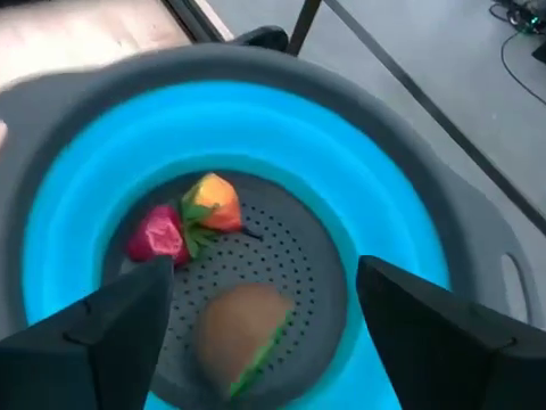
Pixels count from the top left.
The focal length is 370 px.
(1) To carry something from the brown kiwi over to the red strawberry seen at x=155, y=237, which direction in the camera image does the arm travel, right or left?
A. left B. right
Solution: A. left
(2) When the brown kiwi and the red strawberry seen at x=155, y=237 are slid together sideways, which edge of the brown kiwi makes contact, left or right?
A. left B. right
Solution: A. left
